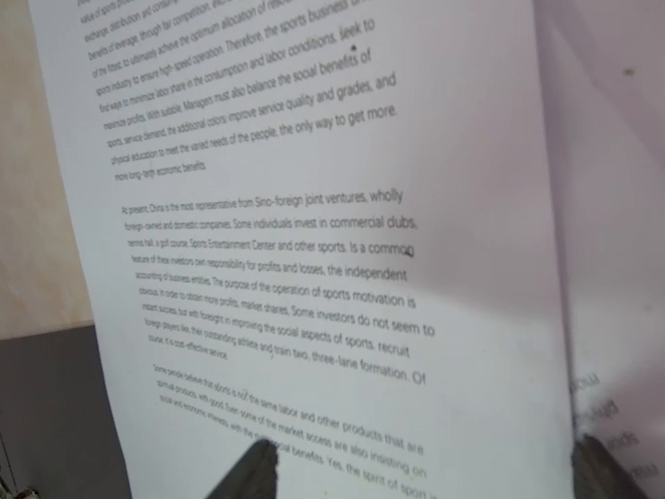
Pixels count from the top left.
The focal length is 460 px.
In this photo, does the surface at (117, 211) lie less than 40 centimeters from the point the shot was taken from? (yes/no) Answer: yes
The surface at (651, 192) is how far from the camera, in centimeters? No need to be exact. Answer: 8 centimeters
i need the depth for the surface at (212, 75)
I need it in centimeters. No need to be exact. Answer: 15 centimeters
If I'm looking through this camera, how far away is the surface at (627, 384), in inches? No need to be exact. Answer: 3 inches
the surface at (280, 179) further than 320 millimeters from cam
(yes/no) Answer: no
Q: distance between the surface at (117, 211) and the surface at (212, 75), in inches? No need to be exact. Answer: 3 inches
